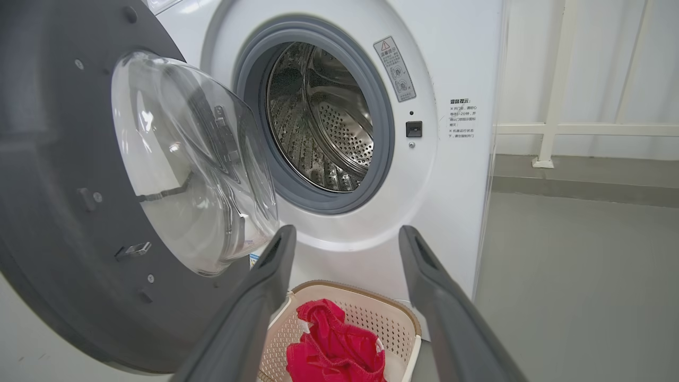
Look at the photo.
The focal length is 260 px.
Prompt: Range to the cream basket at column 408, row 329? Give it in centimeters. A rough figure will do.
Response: 50

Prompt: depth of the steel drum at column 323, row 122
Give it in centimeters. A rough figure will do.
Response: 88

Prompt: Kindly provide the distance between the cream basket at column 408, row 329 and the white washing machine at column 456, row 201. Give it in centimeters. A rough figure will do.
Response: 27

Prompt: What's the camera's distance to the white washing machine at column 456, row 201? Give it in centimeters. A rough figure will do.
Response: 38

